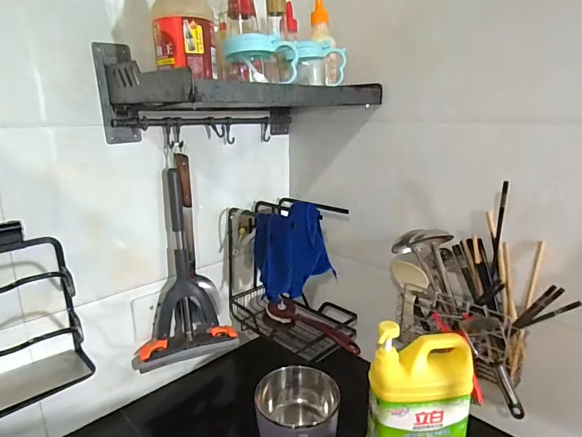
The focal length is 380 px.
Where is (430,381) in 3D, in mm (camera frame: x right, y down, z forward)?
(199, 233, 552)

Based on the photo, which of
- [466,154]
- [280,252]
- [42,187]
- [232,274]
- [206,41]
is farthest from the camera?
[232,274]

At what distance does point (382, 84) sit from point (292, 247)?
1.147 feet

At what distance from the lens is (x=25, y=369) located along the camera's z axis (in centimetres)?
58.6

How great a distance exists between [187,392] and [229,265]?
30.5cm

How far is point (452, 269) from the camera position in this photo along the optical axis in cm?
68.0

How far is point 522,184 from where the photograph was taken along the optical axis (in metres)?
0.59

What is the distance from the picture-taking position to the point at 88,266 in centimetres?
65.5

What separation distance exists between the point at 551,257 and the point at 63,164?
0.76 m

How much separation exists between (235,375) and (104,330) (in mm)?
370

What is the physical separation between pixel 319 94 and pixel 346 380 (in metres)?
0.73

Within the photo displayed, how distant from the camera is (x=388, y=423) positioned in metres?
0.56

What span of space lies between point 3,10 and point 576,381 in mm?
985

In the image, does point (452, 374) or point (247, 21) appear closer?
point (452, 374)

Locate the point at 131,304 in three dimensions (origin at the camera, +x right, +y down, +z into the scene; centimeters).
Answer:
(-30.3, 16.4, 72.4)

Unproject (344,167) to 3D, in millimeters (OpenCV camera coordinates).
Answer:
(116, -109, 829)

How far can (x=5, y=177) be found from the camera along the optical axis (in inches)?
21.45

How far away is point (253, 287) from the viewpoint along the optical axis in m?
0.92

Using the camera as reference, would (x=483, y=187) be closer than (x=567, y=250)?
No

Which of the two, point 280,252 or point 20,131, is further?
point 280,252

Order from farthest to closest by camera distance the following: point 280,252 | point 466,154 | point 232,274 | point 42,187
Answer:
point 232,274 > point 280,252 > point 466,154 > point 42,187

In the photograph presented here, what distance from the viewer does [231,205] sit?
849 millimetres

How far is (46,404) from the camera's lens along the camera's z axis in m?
0.65
